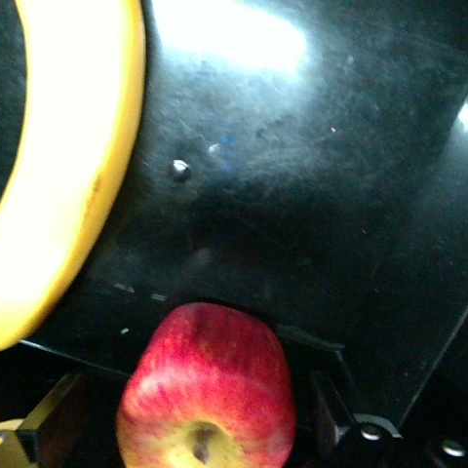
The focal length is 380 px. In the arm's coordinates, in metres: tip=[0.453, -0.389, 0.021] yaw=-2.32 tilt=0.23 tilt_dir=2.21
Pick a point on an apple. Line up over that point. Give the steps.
Apple: at (206, 400)
Going straight down, the gripper lands at: (199, 381)
Error right in the image ≈ 0.006 m
Error up in the image ≈ 0.022 m (measured in the arm's xy plane; from this camera angle, the point appears below the landing spot)
Image right, in the arm's axes = (cos(yaw), sin(yaw)) = (cos(-2.32), sin(-2.32)) = (-0.681, -0.732)
Image up, in the arm's axes = (-sin(yaw), cos(yaw)) = (0.732, -0.681)
Move = error right · image right + error up · image up = 0.006 · (-0.681, -0.732) + 0.022 · (0.732, -0.681) = (0.012, -0.019) m
New position = tip + move = (0.453, -0.389) + (0.012, -0.019) = (0.465, -0.408) m
Length of the move = √(0.012² + (-0.019)²) = 0.022 m
Lined up to begin with (within 0.02 m)? 0.022 ≥ 0.02, so no
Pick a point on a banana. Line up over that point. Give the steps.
Banana: at (85, 46)
Going straight down, the gripper lands at: (199, 381)
Error right in the image ≈ -0.031 m
Error up in the image ≈ 0.131 m
Image right, in the arm's axes = (cos(yaw), sin(yaw)) = (cos(-2.32), sin(-2.32)) = (-0.681, -0.732)
Image up, in the arm's axes = (-sin(yaw), cos(yaw)) = (0.732, -0.681)
Move = error right · image right + error up · image up = -0.031 · (-0.681, -0.732) + 0.131 · (0.732, -0.681) = (0.117, -0.067) m
New position = tip + move = (0.453, -0.389) + (0.117, -0.067) = (0.570, -0.456) m
Length of the move = √(0.117² + (-0.067)²) = 0.135 m
Lined up to begin with (within 0.02 m)? 0.135 ≥ 0.02, so no
